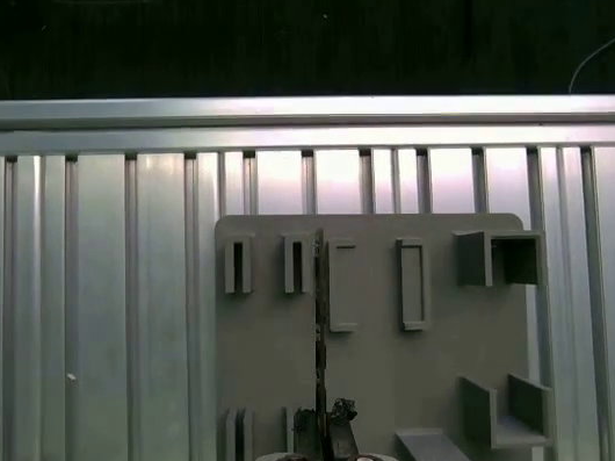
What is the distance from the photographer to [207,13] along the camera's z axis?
1108mm

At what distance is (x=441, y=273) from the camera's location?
31.0 cm

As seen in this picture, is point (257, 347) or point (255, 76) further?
point (255, 76)

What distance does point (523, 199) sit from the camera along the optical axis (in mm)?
324

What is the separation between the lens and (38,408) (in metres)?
0.288

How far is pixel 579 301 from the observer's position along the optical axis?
0.322m

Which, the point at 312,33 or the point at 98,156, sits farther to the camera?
the point at 312,33

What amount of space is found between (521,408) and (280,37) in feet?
3.387

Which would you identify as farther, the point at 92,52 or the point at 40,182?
the point at 92,52

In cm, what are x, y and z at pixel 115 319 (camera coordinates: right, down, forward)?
(-12.6, 5.9, 29.5)

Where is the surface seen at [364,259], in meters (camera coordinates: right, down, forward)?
(0.038, 0.019, 0.305)

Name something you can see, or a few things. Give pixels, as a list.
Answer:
- memory stick (318, 312)

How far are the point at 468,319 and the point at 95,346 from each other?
0.246 meters

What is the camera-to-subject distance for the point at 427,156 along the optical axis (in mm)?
324

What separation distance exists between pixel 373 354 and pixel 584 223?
17.6 centimetres

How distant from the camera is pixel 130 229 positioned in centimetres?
30.1

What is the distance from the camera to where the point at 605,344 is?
320 mm

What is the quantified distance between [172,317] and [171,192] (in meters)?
0.083
